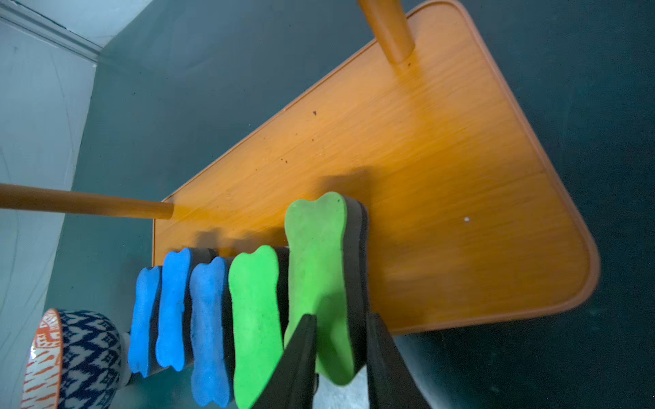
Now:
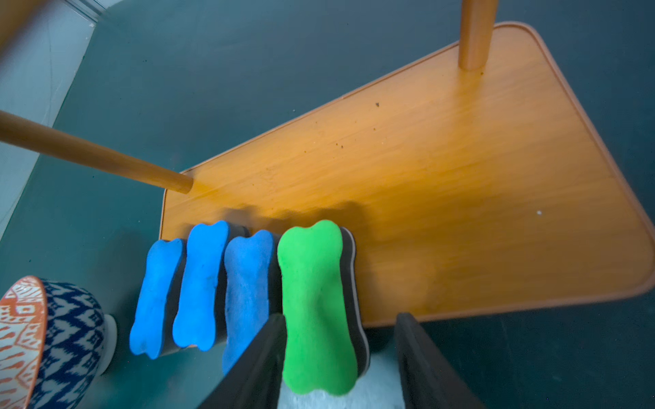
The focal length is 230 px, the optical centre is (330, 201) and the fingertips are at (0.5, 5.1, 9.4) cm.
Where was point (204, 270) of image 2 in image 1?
[174, 296]
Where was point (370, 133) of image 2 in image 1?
[310, 144]
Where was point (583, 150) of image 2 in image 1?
[513, 142]
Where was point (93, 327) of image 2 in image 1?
[107, 347]
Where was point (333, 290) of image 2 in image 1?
[272, 317]
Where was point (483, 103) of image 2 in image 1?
[412, 98]
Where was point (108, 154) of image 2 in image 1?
[92, 200]
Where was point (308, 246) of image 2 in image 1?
[251, 272]
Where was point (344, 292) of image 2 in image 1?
[281, 318]
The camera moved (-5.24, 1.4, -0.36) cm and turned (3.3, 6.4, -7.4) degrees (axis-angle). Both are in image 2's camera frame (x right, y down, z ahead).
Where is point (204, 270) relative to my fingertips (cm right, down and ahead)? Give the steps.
In image 1: (174, 296)
Lens distortion: small
Without the rotation = (174, 296) rotated by (-3.3, -6.4, 7.4) degrees = (115, 296)
Disparity in x = 115 - 204 = -89 px
Pixels from centre = 115 - 330 = -215 px
Depth = (focal length * move right - pixels from centre * move ahead) / disparity = (230 * (-5.24) - (-215) * (-0.36)) / (-89) = (-1205.2 - 77.4) / (-89) = -1282.6 / (-89) = 14.4 cm
Right of the camera: about -7.9 cm
Down from the camera: about 4.1 cm
From the fingertips = (right, down, depth) - fingertips = (-7.9, 4.1, 14.4) - (0.5, 5.1, 9.4) = (-8.4, -1.0, 5.0) cm
Would closing now pinch that exact spot? no
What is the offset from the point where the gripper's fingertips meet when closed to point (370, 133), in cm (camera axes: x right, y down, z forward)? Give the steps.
In image 1: (310, 144)
Lens distortion: small
Without the rotation = (310, 144) rotated by (-3.3, -6.4, 7.4) degrees = (291, 153)
Disparity in x = 291 - 370 = -79 px
Pixels from centre = 291 - 330 = -39 px
Depth = (focal length * move right - pixels from centre * move ahead) / disparity = (230 * (-5.24) - (-39) * (-0.36)) / (-79) = (-1205.2 - 14.04) / (-79) = -1219.24 / (-79) = 15.4 cm
Right of the camera: about 2.7 cm
Down from the camera: about -4.2 cm
From the fingertips = (right, down, depth) - fingertips = (2.7, -4.2, 15.4) - (0.5, 5.1, 9.4) = (2.2, -9.3, 6.0) cm
Would closing now pinch that exact spot? no
